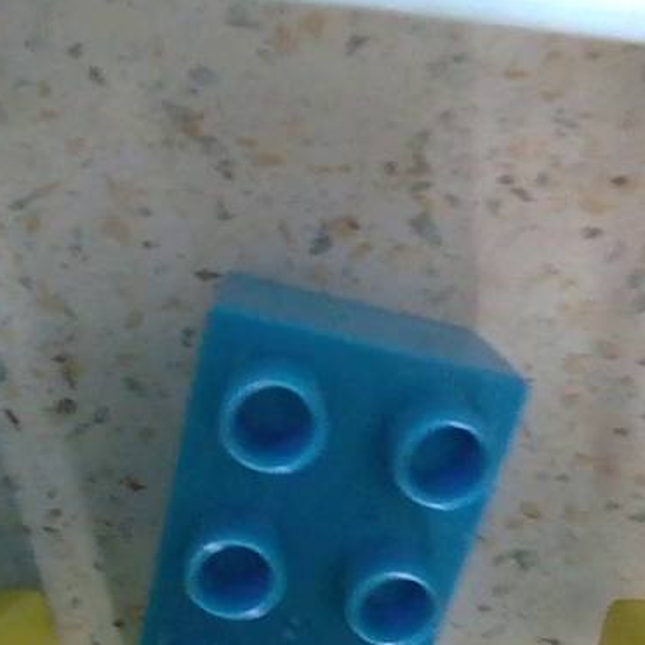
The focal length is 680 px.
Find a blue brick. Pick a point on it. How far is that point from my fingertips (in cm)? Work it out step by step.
Where the fingertips would meet: at (323, 633), depth ≈ 9.3 cm
Blue brick: at (346, 433), depth ≈ 6.4 cm
Ahead = object depth - fingertip depth = 6.4 - 9.3 = -2.9 cm
Right of the fingertips ≈ 0.2 cm
Down from the fingertips ≈ -3.0 cm
Distance = √(ahead² + right² + down²) = √((-2.9)² + 0.2² + (-3.0)²) = 4.2 cm
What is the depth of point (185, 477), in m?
0.065
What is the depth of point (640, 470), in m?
0.089
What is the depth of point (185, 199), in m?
0.076
